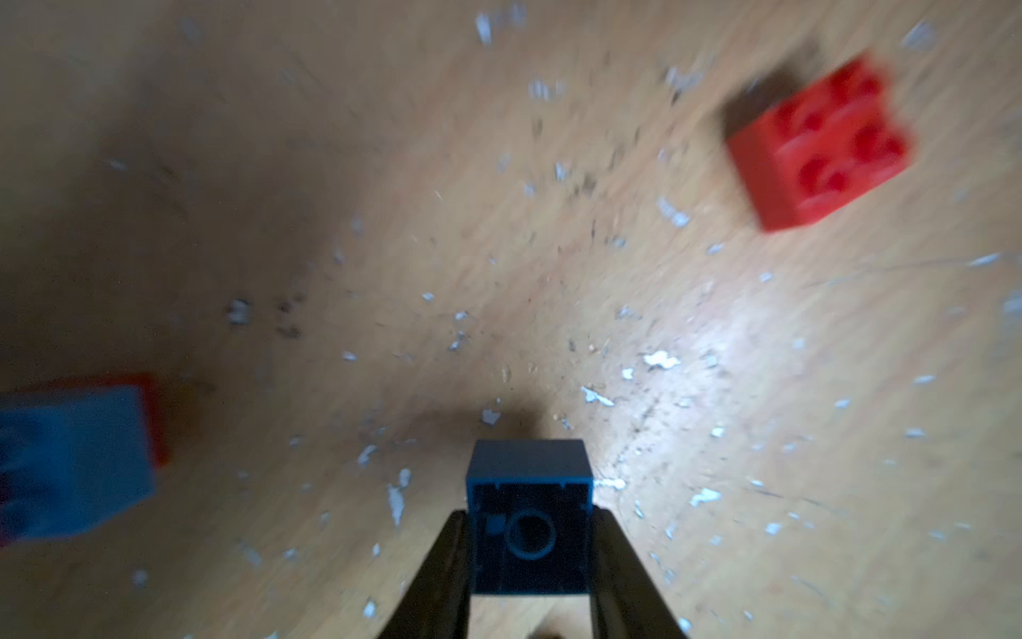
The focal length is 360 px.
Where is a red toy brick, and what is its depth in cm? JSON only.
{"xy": [821, 149], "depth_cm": 9.4}
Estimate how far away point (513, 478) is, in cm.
8.3
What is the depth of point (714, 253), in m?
0.115
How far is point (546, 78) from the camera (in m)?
0.108
